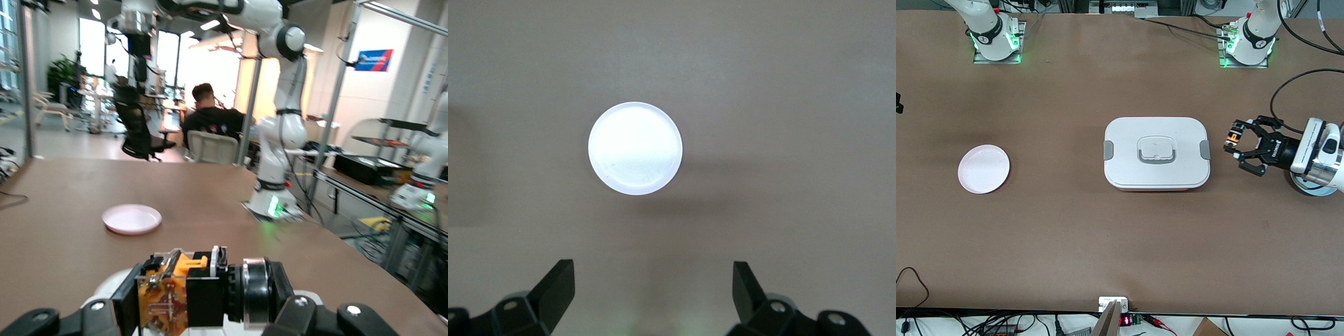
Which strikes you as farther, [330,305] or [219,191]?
[219,191]

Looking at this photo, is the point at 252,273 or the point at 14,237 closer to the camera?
the point at 252,273

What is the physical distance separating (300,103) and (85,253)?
0.84 metres

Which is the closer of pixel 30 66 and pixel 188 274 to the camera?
pixel 188 274

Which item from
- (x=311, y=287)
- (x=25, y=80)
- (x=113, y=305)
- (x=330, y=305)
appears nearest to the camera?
(x=113, y=305)

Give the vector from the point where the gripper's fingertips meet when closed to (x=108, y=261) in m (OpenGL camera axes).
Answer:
(-0.298, -0.176, -0.544)

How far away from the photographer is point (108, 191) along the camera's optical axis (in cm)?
111.2

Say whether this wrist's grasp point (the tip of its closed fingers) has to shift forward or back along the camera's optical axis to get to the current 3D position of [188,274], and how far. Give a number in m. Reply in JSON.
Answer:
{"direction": "back", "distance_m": 0.036}

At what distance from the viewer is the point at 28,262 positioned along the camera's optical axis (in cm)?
65.8

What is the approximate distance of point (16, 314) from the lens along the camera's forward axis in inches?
20.46

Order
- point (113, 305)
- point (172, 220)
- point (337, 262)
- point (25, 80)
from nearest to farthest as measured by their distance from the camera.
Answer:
point (113, 305) → point (337, 262) → point (172, 220) → point (25, 80)

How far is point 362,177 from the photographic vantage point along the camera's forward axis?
193.3 centimetres

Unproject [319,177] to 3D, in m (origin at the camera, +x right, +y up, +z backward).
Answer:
(0.722, -0.055, -2.096)

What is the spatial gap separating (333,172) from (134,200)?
1593mm

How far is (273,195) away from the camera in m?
1.10

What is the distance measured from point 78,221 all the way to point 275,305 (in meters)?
0.90

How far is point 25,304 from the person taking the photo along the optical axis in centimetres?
54.8

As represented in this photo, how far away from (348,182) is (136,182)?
145.1 centimetres

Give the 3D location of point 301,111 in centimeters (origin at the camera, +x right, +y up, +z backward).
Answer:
(27.9, 22.0, -100.4)

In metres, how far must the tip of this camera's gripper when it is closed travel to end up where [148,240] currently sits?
0.72

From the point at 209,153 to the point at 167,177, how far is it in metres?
0.97

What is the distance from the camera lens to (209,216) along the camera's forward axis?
1039 millimetres

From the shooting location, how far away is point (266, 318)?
12.5 centimetres

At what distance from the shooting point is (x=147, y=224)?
889 millimetres

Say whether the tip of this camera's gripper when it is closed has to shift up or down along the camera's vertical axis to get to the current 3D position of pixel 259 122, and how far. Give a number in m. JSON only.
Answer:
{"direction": "up", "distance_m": 0.257}

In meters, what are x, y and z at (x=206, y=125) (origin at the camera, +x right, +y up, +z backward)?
(-0.164, 0.385, -2.305)
